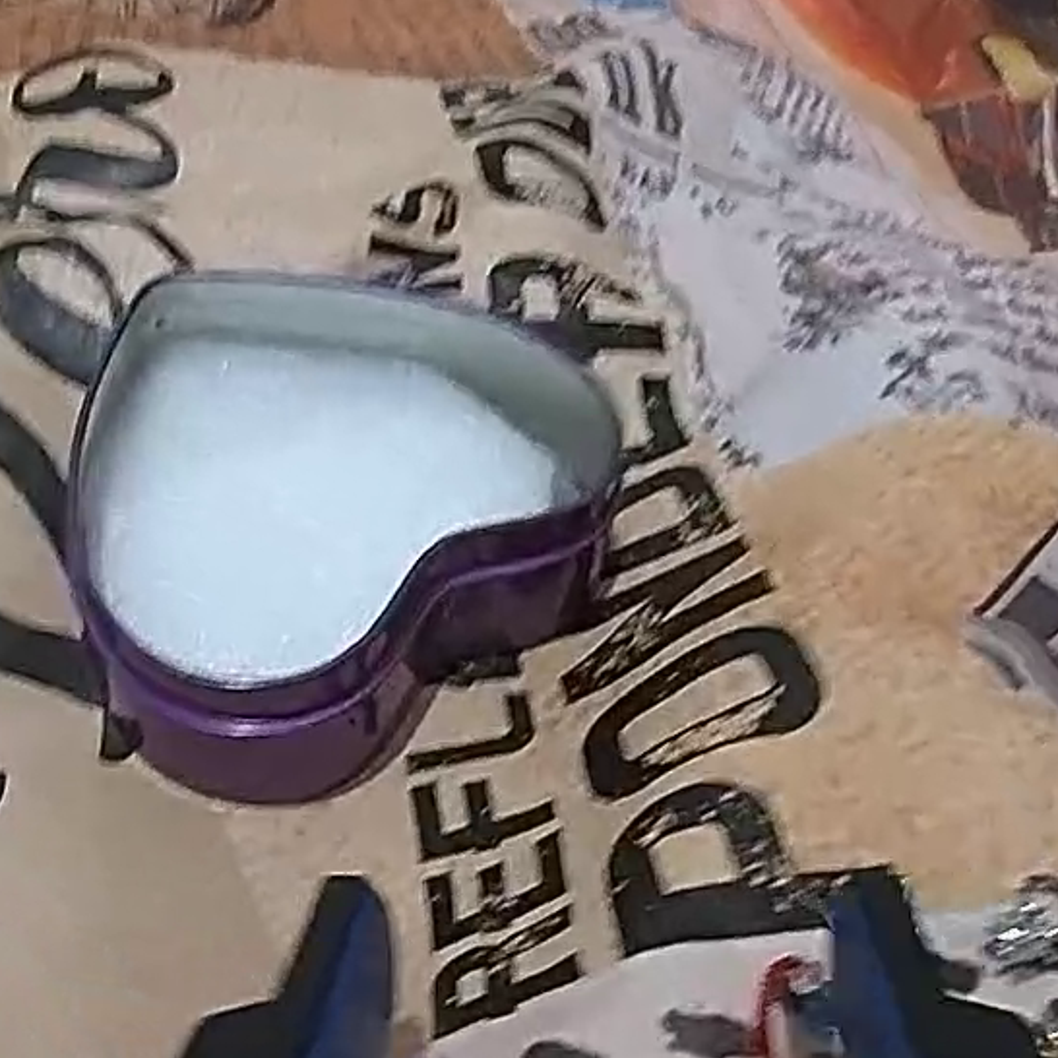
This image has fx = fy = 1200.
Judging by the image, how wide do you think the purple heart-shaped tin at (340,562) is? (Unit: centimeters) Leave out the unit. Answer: 9.5
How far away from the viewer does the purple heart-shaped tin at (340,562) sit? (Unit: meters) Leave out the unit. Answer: 0.194
